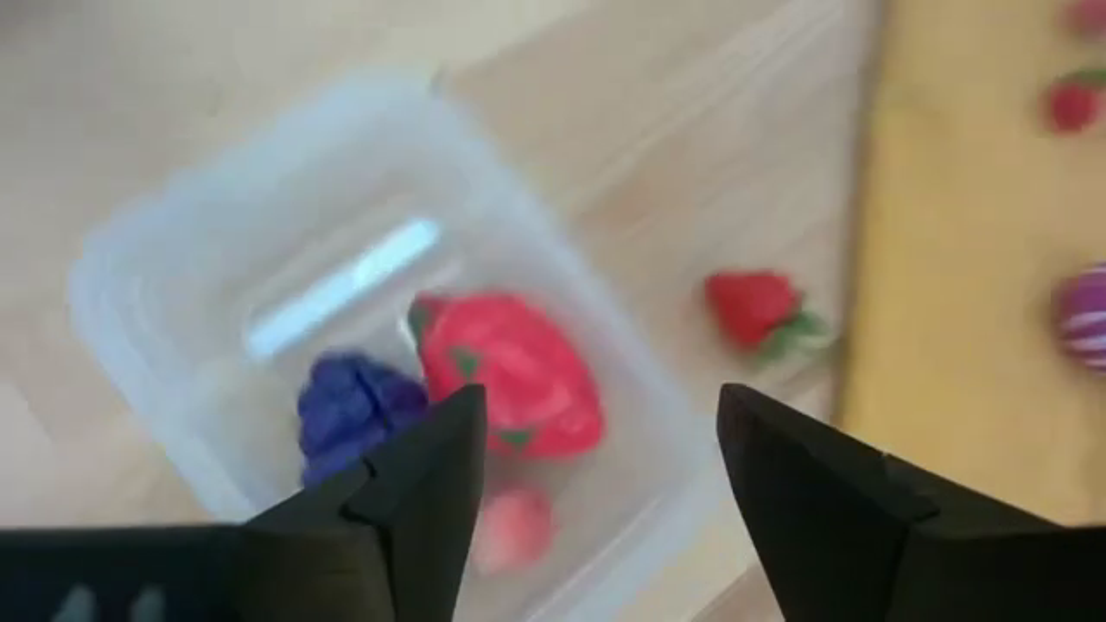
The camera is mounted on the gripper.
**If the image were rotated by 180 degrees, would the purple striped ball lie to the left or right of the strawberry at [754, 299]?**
Left

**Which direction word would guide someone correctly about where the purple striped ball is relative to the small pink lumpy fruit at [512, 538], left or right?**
Right

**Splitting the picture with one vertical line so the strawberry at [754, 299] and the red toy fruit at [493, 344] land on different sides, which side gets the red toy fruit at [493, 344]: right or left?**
Left

